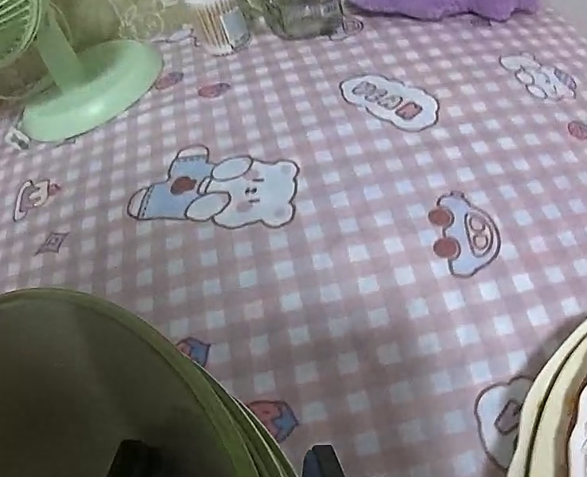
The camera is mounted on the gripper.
less depth (pixel column 486, row 113 vs pixel column 472, row 432):
pixel column 472, row 432
pixel column 328, row 121 depth (from camera):
0.397 m
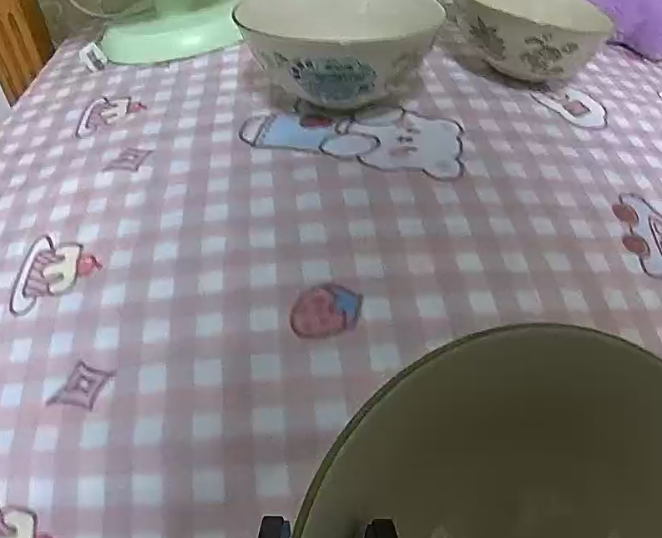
less depth (pixel column 169, row 1 vs pixel column 598, row 429):
pixel column 598, row 429
pixel column 139, row 412 depth (from camera):
0.190 m
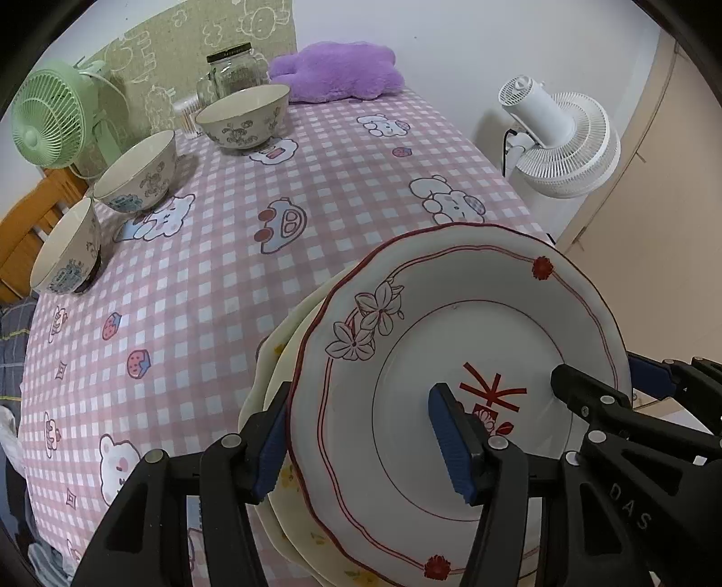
less depth (pixel column 278, row 546 vs pixel column 538, row 137):
pixel column 278, row 546
pixel column 473, row 378 depth (from camera):
0.127 m
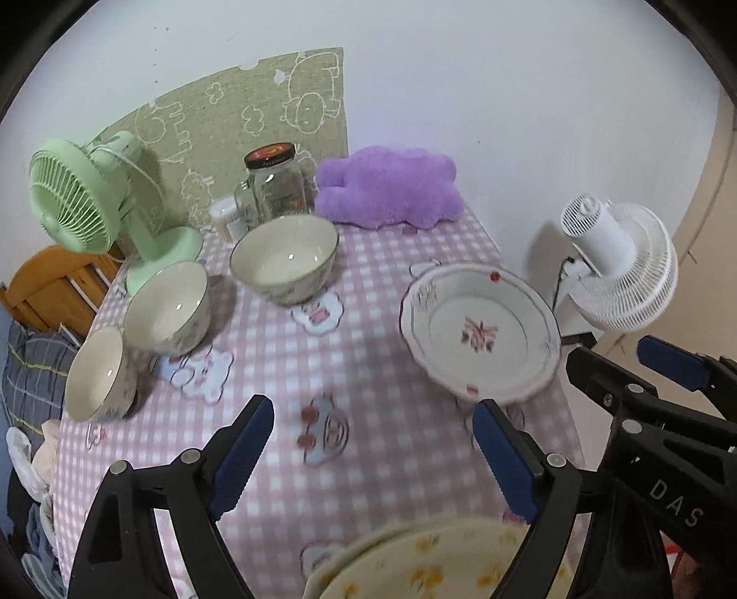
less depth (pixel column 387, row 420 vs pixel column 501, row 144):
pixel column 387, row 420
pixel column 411, row 244 depth (from camera):
0.390 m
